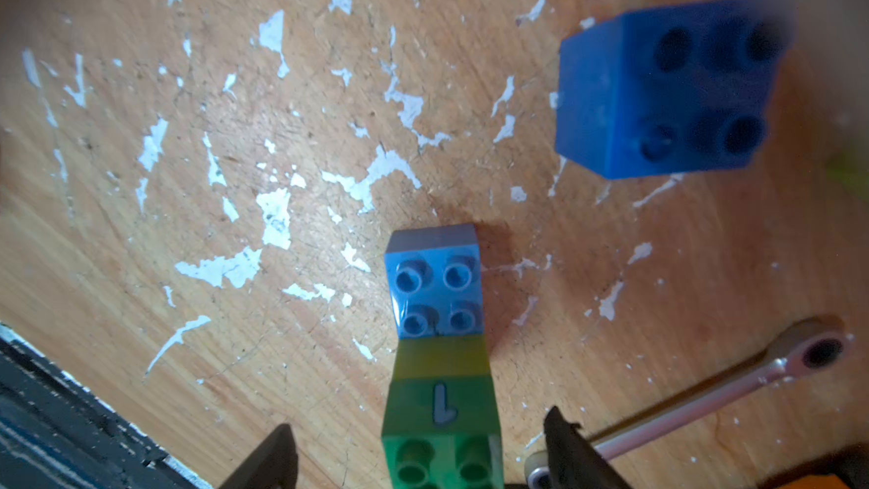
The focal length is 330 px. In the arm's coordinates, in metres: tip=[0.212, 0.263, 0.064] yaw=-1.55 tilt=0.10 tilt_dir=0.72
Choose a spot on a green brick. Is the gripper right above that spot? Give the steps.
Green brick: pixel (439, 423)
Where the gripper would land: (425, 443)
Error right in the image ≈ 0.004 m
Error up in the image ≈ 0.011 m
Image right, in the arm's axes = (cos(yaw), sin(yaw)) = (cos(-1.55), sin(-1.55)) = (0.021, -1.000)
Image up, in the arm's axes = (-sin(yaw), cos(yaw)) = (1.000, 0.021)
Move = error right × image right + error up × image up = 0.004 × (0.021, -1.000) + 0.011 × (1.000, 0.021) = (0.011, -0.004) m
New position = tip + move = (0.212, 0.263) + (0.011, -0.004) = (0.223, 0.259) m
Length of the move = √(0.011² + (-0.004)²) = 0.012 m
Lined up (within 0.02 m)? 0.012 < 0.02, so yes
